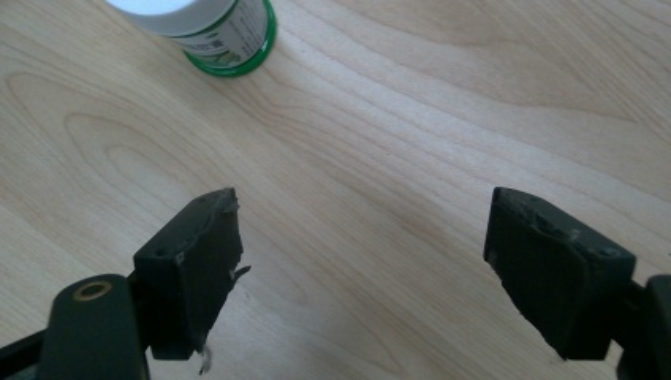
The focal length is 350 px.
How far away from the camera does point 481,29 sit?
13.1 cm

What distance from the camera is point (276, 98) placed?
13.5cm

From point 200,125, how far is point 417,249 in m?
0.099

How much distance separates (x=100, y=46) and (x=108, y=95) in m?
0.020

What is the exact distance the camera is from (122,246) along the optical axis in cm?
13.9

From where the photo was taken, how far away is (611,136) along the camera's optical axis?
13.0 cm

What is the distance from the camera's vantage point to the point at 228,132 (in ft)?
0.448

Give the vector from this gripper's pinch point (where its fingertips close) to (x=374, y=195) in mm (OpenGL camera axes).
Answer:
(7, 4, -22)

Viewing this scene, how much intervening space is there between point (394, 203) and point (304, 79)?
0.196ft

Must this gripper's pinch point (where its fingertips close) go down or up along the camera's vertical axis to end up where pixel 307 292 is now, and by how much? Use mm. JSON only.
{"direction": "down", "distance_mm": 34}

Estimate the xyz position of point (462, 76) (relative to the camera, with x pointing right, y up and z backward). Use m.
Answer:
(0.049, 0.043, -0.132)

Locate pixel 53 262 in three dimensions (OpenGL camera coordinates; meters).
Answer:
(-0.116, -0.030, -0.141)

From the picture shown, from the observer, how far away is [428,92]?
0.436 ft

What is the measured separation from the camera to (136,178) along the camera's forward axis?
0.139 metres

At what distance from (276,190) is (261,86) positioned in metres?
0.042

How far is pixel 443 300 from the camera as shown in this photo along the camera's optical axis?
0.134m

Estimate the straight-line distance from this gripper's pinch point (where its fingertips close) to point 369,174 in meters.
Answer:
0.026

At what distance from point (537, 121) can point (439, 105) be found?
38mm

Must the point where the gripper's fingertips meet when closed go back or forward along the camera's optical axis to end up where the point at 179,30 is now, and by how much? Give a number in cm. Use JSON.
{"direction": "back", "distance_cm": 1.9}

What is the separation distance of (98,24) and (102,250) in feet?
0.302

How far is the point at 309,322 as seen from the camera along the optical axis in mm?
137

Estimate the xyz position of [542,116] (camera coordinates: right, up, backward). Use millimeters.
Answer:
(80, 28, -131)
